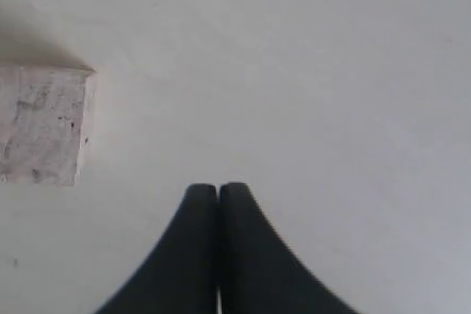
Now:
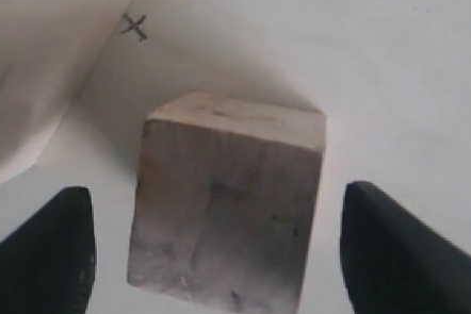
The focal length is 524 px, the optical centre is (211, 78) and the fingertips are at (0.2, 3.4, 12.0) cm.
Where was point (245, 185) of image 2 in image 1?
[40, 100]
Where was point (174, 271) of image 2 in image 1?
out of view
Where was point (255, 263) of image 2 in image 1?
[47, 148]
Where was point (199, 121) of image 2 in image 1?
[7, 64]
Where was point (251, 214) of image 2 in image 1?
[44, 118]
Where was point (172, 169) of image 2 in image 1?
out of view
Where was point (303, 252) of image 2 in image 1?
[78, 137]
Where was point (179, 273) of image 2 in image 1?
out of view
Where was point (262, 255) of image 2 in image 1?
[52, 143]
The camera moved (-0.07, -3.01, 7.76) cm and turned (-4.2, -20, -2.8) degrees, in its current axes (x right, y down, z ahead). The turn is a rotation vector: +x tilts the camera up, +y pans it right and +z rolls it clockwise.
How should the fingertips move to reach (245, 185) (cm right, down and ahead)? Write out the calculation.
Same point in image 1: (40, 100)
Lens distortion: small
Without the rotation = (40, 100) rotated by (4.2, 20, 2.8) degrees = (229, 57)
Shift in y = 57 - 185 = -128 px
Pixels from centre = 57 - 78 = -21 px
Depth = (focal length × move down - pixels from centre × move ahead) / shift = (524 × (-3.01) - (-21) × 7.76) / (-128) = (-1577.24 - (-162.96)) / (-128) = -1414.28 / (-128) = 11.0 cm
Right of the camera = (x - centre x) × depth / focal length = (245 - 211) × 11.0 / 524 = 0.7 cm
Down from the camera = (y - centre y) × depth / focal length = (185 - 78) × 11.0 / 524 = 2.2 cm
From the fingertips = (right, down, depth) - fingertips = (0.7, 2.2, 11.0) - (0.2, 3.4, 12.0) = (0.5, -1.2, -1.0) cm
Between the fingers? maybe
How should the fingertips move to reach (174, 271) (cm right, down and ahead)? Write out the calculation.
Same point in image 1: out of view, so can't triangulate
Estimated depth ≈ 11.6 cm
Right of the camera = (x - centre x) × depth / focal length = (174 - 211) × 11.6 / 524 = -0.8 cm
Down from the camera = (y - centre y) × depth / focal length = (271 - 78) × 11.6 / 524 = 4.3 cm
From the fingertips = (right, down, depth) - fingertips = (-0.8, 4.3, 11.6) - (0.2, 3.4, 12.0) = (-1.0, 0.9, -0.4) cm
Between the fingers? yes
